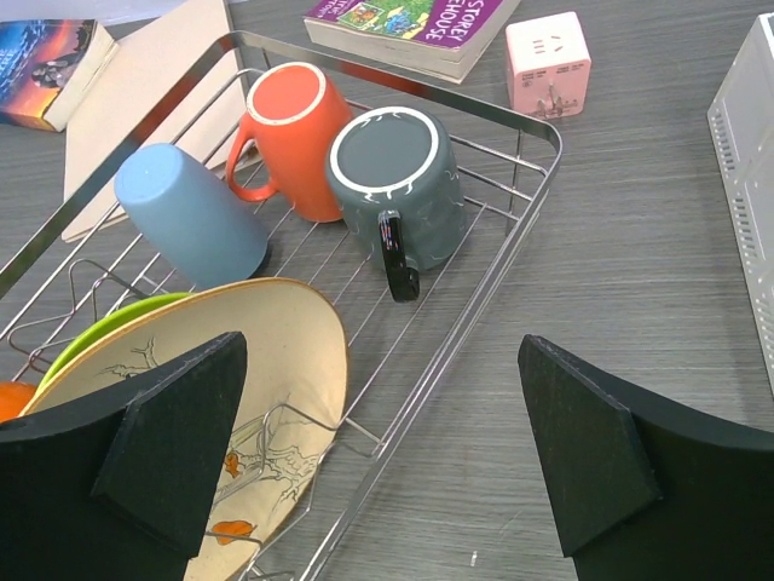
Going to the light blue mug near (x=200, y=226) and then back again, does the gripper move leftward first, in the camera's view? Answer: Yes.
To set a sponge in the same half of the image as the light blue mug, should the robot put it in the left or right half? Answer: Left.
